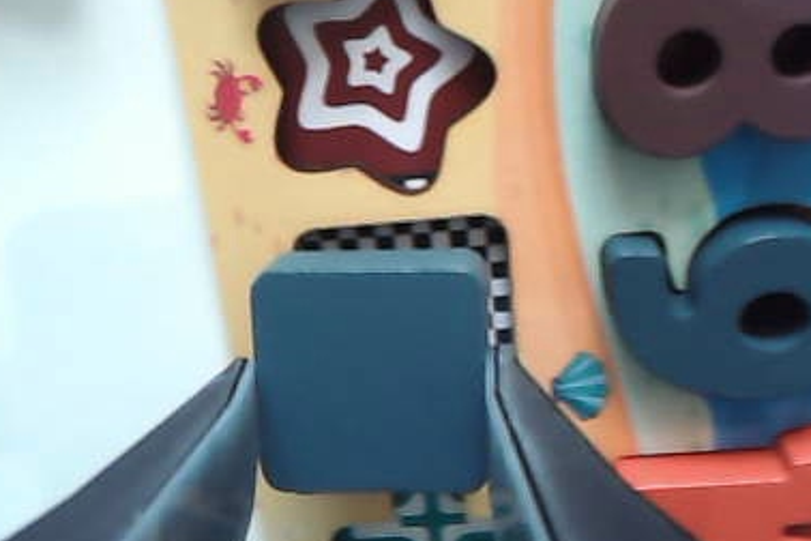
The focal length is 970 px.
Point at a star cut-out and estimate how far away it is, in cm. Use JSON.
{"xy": [376, 121], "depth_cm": 15.6}
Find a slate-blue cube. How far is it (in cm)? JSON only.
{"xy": [370, 340], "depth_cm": 11.7}
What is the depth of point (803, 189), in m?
0.151
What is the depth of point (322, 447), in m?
0.120
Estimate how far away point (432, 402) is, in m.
0.118
